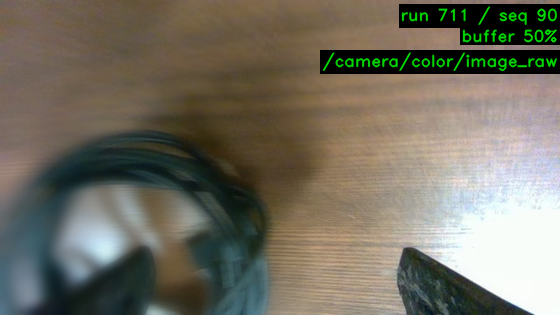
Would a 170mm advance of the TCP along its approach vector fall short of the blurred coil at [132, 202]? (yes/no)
No.
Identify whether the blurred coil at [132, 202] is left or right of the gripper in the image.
Left.
